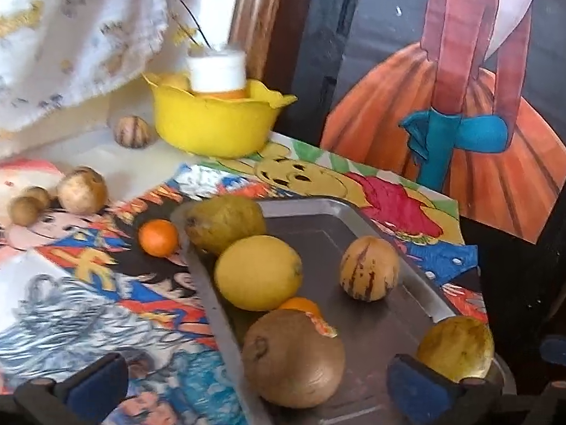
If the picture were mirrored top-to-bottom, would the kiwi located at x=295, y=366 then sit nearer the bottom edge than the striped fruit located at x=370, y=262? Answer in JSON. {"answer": "no"}
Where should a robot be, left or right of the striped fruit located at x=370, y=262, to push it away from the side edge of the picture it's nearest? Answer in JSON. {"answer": "right"}
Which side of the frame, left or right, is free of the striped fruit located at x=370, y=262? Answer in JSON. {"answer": "left"}
